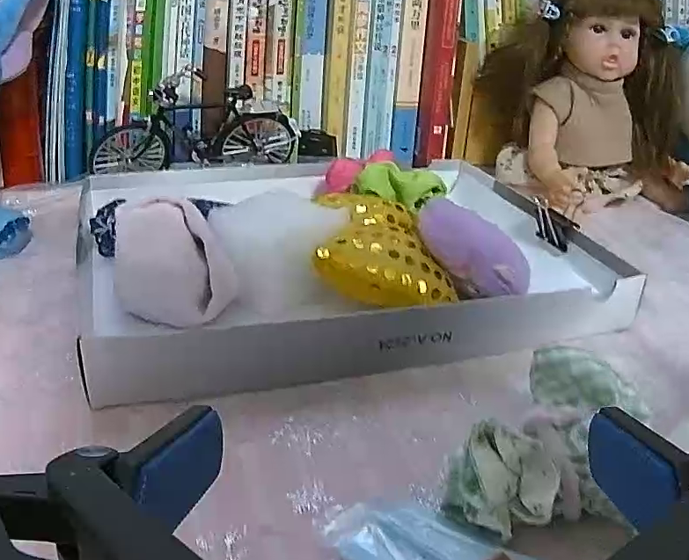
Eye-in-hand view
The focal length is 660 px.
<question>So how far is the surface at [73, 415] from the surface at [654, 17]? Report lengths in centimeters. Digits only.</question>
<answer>53.7</answer>
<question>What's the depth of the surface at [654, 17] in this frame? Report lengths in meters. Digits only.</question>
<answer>0.497</answer>
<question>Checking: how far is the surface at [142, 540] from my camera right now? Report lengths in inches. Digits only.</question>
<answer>2.8</answer>
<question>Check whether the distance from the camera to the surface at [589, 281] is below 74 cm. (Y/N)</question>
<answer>Y</answer>
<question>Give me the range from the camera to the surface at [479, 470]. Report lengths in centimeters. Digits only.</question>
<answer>21.2</answer>
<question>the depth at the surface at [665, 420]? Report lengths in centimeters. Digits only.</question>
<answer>28.7</answer>
